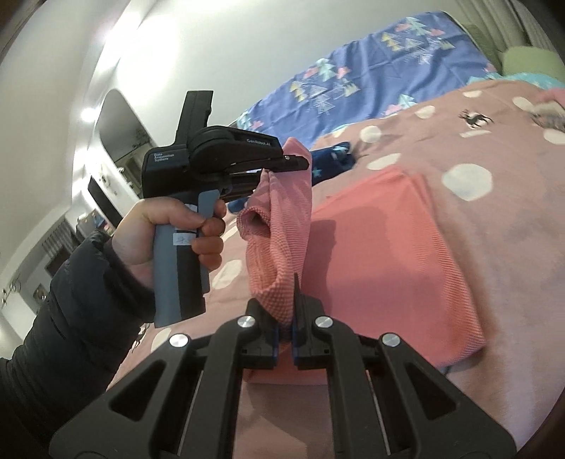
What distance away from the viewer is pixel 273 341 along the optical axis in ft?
0.247

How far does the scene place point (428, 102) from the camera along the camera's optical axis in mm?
508

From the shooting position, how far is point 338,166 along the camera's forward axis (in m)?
0.479

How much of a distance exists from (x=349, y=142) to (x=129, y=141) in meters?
4.086

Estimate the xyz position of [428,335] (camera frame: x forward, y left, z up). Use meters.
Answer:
(0.110, -0.101, -0.078)

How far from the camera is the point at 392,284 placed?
166mm

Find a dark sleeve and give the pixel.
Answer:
[74, 304]

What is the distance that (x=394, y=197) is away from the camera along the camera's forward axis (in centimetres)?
24.3

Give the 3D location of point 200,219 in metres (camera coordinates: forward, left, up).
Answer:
(0.160, 0.064, 0.003)

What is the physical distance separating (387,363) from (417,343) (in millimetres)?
90

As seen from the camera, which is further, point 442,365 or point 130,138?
point 130,138

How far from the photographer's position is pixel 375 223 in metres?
0.236

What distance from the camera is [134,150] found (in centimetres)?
317.8

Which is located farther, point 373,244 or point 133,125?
point 133,125

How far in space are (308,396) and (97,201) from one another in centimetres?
449.6

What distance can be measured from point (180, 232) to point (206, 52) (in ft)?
5.459

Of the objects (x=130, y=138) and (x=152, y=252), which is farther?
(x=130, y=138)

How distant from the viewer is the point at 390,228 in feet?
0.705
